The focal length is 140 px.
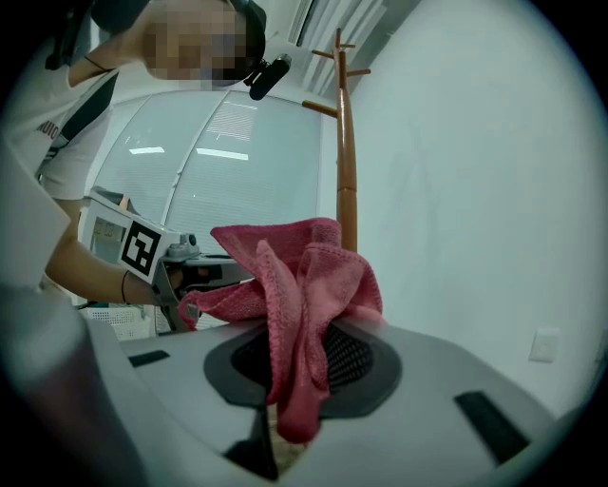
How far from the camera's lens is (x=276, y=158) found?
1.048 meters

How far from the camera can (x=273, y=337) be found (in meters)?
0.076

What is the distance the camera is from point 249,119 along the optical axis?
1033mm

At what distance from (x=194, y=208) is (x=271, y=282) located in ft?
3.521

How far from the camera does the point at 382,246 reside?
0.774 meters

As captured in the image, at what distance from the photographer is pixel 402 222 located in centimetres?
65.1

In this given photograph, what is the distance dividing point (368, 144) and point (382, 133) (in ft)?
0.524

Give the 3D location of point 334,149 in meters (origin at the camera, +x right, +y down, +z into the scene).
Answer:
(0.277, -0.880, 1.217)

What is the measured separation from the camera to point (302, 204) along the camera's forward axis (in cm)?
103.3

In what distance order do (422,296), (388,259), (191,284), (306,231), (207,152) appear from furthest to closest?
(207,152)
(388,259)
(422,296)
(191,284)
(306,231)

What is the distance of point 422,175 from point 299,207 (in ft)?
2.540

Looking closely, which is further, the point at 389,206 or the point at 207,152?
the point at 207,152

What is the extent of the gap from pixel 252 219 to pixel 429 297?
1.058 metres

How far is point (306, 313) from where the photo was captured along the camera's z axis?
0.092 metres

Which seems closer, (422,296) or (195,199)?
(422,296)

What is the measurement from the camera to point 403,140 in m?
0.620

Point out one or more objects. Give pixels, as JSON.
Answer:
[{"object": "pole", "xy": [348, 161]}, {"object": "cloth", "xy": [294, 285]}]

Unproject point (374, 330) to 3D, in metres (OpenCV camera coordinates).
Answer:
(0.041, 0.052, 0.072)
